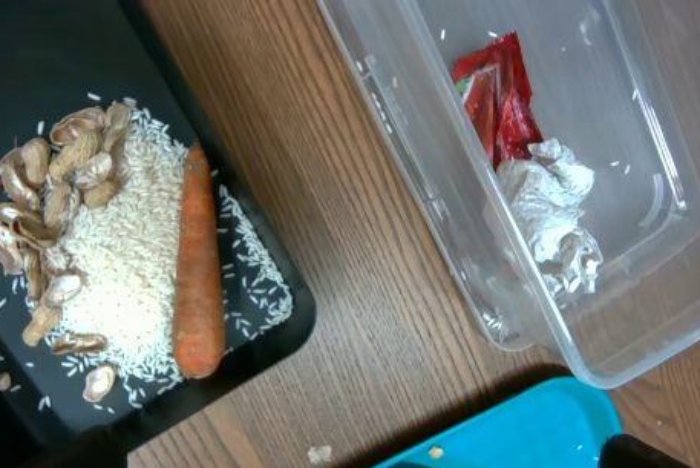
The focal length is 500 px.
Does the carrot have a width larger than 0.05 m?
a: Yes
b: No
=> b
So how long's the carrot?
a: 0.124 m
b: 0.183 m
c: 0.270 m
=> a
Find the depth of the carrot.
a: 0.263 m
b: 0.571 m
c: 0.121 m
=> a
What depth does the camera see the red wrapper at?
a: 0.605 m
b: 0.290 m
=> b
